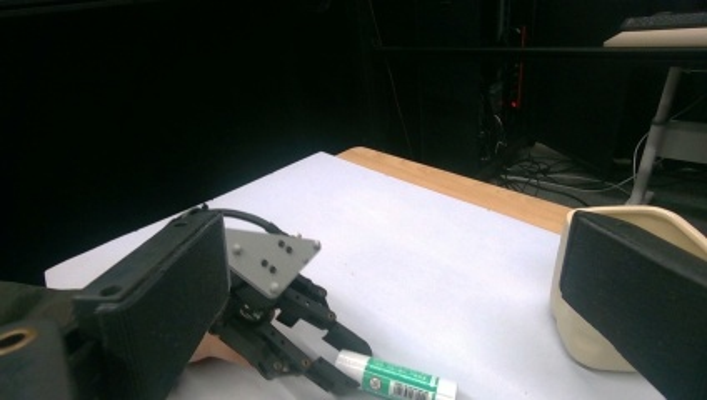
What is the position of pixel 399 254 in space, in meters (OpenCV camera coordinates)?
(0.056, 0.068, 0.449)

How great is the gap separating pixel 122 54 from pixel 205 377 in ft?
3.136

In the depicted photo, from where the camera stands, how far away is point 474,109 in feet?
5.006

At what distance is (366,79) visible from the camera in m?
1.422

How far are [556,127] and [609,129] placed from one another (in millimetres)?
284

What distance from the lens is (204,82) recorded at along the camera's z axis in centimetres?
111.5

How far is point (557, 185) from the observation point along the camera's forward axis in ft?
5.743

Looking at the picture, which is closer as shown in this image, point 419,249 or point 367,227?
point 419,249

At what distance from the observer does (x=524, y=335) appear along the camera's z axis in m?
0.323

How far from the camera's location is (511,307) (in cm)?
35.3

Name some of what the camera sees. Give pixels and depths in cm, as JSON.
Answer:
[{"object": "cup", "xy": [586, 345], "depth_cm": 27.4}, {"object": "glue stick", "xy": [401, 380], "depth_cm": 27.1}]

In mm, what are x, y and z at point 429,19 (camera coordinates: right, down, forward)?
(282, -673, 1345)

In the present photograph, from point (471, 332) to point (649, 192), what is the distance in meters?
1.719

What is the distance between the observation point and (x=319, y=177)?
0.665 meters

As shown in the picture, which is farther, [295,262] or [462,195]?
[462,195]

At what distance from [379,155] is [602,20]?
134.7 centimetres

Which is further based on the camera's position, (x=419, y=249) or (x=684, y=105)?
(x=684, y=105)

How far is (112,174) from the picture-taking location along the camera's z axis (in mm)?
1011
